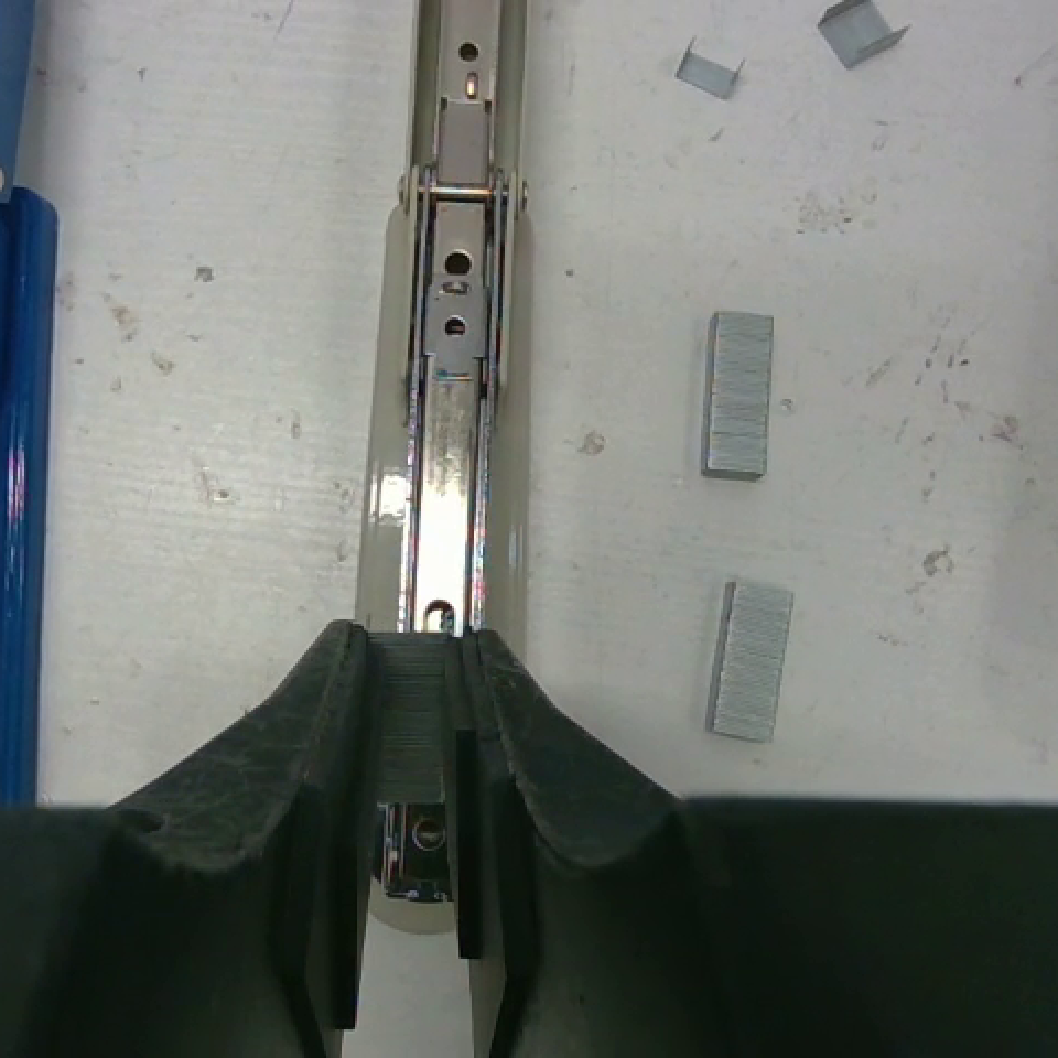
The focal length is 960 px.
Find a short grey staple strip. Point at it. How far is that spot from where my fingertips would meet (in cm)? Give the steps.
Where the fingertips would meet: at (412, 645), depth ≈ 14.9 cm
Short grey staple strip: at (752, 629), depth ≈ 19.9 cm
Ahead = object depth - fingertip depth = 19.9 - 14.9 = 5.0 cm
Right of the fingertips ≈ 7.0 cm
Down from the fingertips ≈ 0.3 cm
Distance = √(ahead² + right² + down²) = √(5.0² + 7.0² + 0.3²) = 8.6 cm
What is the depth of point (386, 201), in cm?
21.7
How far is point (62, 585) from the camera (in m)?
0.207
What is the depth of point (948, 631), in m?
0.203
